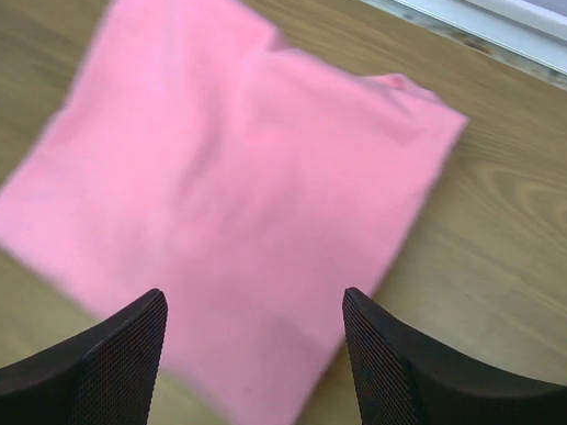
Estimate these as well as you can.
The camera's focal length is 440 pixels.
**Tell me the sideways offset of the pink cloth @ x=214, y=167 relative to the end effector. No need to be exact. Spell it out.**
left by twenty-six millimetres

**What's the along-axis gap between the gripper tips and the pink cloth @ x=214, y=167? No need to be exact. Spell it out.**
one hundred eighteen millimetres

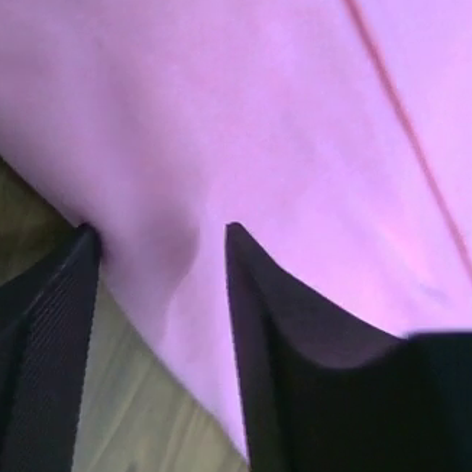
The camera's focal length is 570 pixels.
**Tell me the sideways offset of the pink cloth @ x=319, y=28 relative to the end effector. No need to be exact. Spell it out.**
right by forty-six millimetres

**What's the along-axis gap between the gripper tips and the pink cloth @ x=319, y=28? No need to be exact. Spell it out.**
fifty-five millimetres

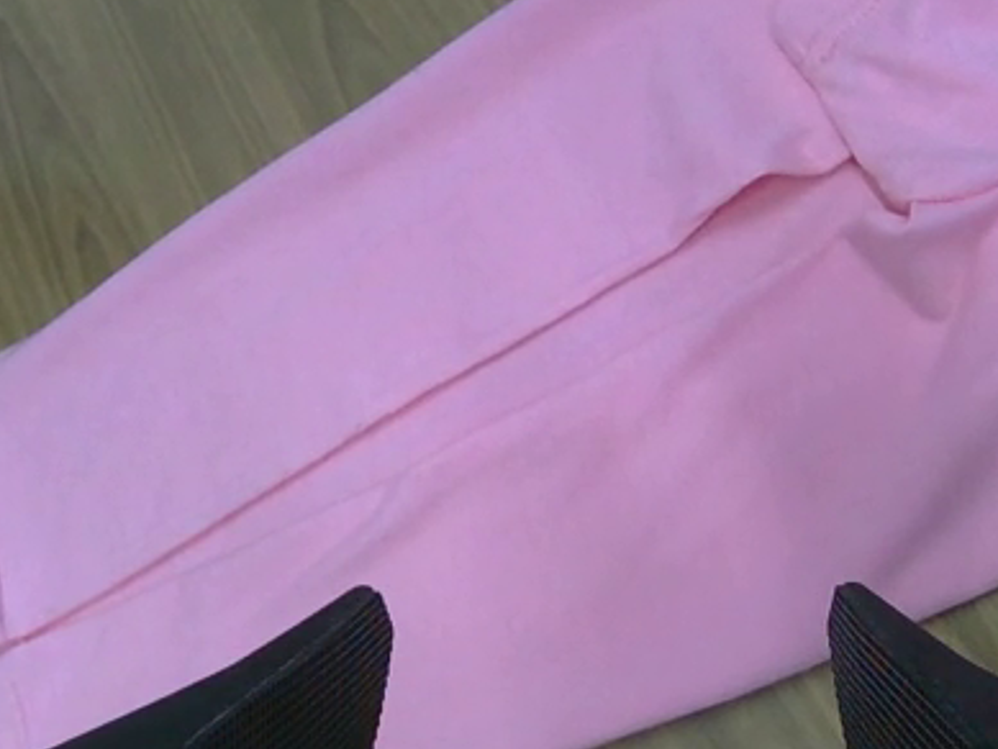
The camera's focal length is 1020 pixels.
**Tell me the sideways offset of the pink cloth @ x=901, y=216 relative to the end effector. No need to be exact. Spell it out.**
right by seventy-three millimetres

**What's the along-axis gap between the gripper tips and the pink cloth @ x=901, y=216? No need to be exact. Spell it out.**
one hundred forty millimetres

